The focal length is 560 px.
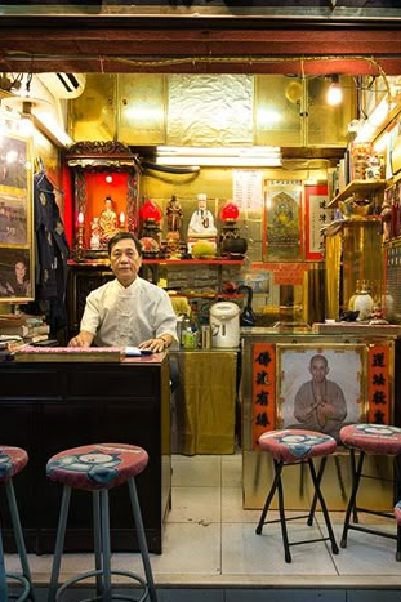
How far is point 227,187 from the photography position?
282 inches

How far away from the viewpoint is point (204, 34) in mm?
3318

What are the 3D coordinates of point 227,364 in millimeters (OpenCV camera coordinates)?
(279, 646, 5785)

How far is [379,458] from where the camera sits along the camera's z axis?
400 cm

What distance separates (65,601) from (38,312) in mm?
2993

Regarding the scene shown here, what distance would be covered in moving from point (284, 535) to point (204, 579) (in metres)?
0.53

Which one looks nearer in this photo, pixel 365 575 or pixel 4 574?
pixel 4 574

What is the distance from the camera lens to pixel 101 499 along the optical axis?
2.54m

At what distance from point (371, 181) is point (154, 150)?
123 inches

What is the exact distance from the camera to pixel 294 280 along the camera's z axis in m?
7.14

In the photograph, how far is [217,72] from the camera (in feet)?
12.8

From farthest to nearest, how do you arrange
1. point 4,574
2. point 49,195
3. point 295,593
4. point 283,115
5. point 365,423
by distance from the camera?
point 283,115, point 49,195, point 365,423, point 295,593, point 4,574

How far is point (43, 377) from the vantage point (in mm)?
3486

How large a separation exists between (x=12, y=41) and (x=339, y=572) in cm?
370

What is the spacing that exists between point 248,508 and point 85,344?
66.1 inches

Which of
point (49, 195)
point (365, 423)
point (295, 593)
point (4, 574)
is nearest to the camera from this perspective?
point (4, 574)

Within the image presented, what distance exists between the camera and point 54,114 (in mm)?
6063

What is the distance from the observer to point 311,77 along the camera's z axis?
6789 millimetres

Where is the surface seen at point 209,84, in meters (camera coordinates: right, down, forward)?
(0.11, -2.69, 6.88)

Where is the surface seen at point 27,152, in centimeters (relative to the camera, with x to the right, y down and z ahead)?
(-115, -99, 373)

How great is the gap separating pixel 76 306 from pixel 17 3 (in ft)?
13.1

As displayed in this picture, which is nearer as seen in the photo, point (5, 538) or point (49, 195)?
point (5, 538)

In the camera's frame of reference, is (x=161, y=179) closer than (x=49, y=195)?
No
